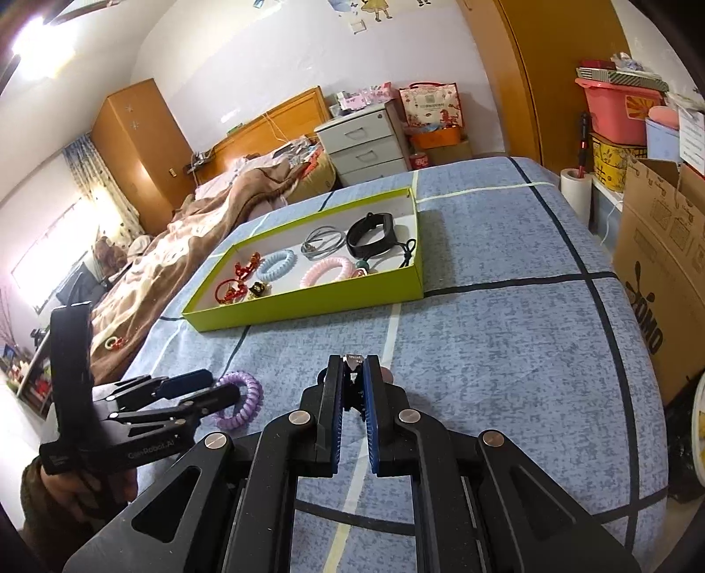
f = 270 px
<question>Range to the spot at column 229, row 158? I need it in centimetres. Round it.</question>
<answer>190 cm</answer>
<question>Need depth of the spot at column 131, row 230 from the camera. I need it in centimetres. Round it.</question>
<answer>206 cm</answer>
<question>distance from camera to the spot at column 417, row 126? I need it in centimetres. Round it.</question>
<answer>133 cm</answer>
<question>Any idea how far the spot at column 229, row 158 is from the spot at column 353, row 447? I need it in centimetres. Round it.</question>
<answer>238 cm</answer>
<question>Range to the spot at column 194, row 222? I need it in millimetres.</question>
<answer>1349 mm</answer>
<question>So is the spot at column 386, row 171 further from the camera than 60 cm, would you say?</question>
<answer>Yes</answer>
